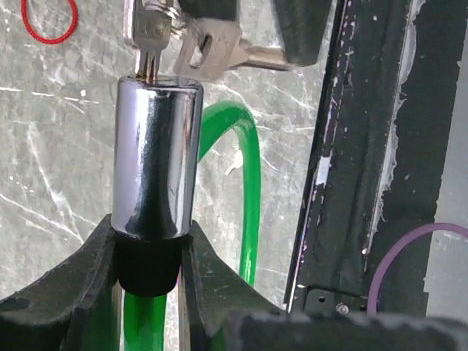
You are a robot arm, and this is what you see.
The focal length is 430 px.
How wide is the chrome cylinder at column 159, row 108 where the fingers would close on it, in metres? I'd put it at 0.020 metres.
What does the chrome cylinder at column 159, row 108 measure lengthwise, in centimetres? around 4.0 centimetres
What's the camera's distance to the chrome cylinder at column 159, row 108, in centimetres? About 10.0 centimetres from the camera.
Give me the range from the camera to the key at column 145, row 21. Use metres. Maybe 0.103 metres.
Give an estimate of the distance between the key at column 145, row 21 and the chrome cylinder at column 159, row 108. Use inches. 0.8 inches
